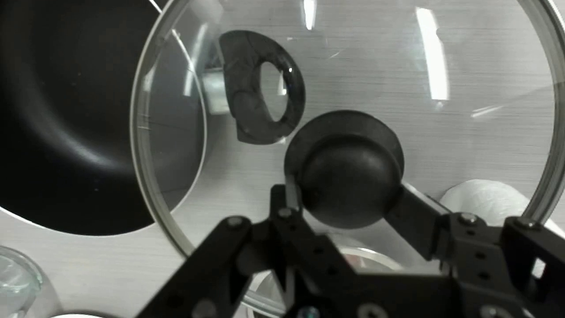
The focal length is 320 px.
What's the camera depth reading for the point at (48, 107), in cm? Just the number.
37.0
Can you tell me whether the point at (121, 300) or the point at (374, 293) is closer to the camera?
point at (374, 293)
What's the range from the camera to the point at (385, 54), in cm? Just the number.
31.6
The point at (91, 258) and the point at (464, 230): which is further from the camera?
point at (91, 258)
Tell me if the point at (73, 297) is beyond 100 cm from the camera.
no
